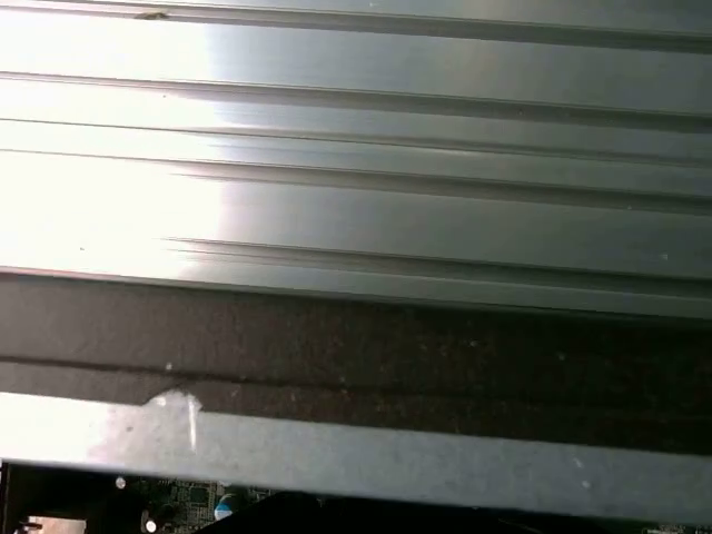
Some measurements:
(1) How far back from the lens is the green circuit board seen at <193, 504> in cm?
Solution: 18.9
